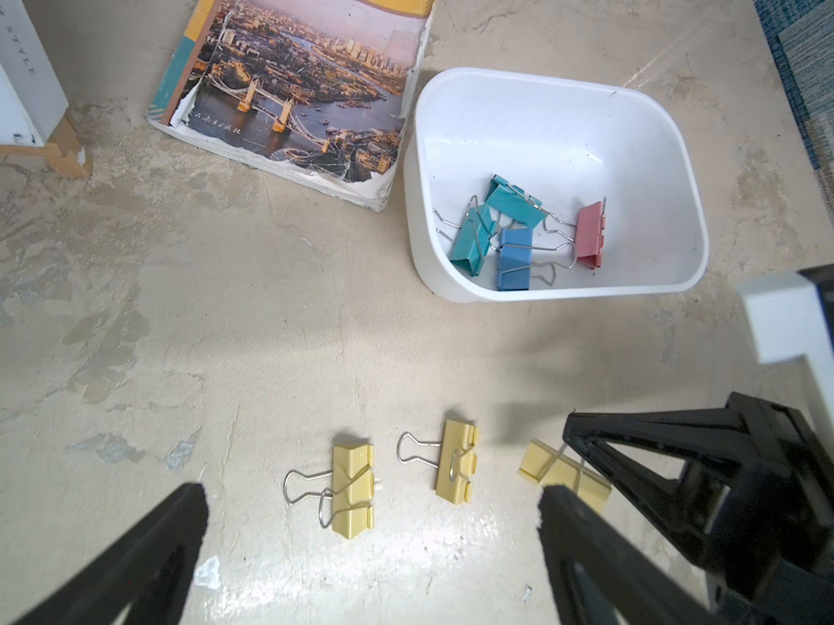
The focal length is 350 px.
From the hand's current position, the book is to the left.
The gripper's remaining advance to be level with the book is 25.1 centimeters.
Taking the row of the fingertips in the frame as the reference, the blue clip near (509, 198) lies above it.
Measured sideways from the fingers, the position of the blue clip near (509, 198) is 11.4 centimeters right.
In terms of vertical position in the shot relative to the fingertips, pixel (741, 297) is further up.
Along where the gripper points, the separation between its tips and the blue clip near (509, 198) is 24.1 centimeters.
